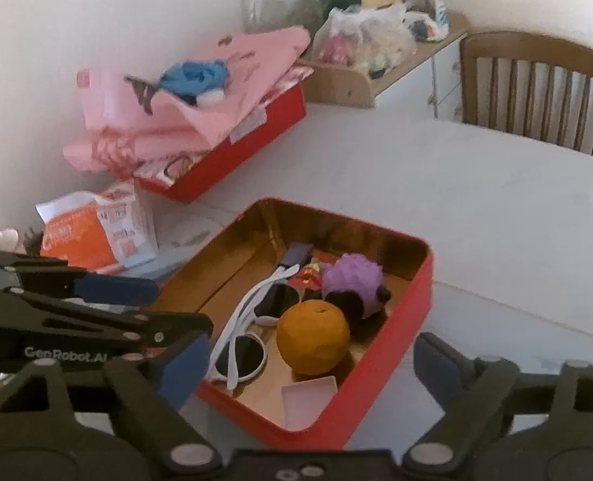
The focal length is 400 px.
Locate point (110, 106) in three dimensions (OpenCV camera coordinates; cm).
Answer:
(-23.9, -17.1, 45.9)

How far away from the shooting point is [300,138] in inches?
24.36

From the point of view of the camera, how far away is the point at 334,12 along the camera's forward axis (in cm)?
61.3

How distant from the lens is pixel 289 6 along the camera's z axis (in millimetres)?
757

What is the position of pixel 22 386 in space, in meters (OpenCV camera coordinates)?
(-0.060, 0.031, 0.068)

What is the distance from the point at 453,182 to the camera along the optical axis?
1.498ft

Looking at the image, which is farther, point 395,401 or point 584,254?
point 584,254

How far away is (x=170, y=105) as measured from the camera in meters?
0.400

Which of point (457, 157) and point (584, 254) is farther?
point (457, 157)

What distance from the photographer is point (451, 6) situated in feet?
3.161

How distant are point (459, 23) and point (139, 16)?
0.827m

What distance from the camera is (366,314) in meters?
0.305

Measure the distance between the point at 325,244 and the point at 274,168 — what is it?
216 mm

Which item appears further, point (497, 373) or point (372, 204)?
point (372, 204)

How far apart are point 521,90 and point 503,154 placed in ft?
2.125

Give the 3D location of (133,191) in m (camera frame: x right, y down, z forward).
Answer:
(-0.190, -0.057, 0.444)

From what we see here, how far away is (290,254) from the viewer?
15.17 inches

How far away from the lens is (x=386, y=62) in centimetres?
71.3

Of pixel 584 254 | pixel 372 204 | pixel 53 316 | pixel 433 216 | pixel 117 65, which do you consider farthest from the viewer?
pixel 117 65

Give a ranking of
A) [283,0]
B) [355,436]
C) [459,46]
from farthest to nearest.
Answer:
[459,46] > [283,0] > [355,436]

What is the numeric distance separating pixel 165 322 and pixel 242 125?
1.416ft

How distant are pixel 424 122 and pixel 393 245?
337mm

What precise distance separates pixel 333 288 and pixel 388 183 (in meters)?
0.220
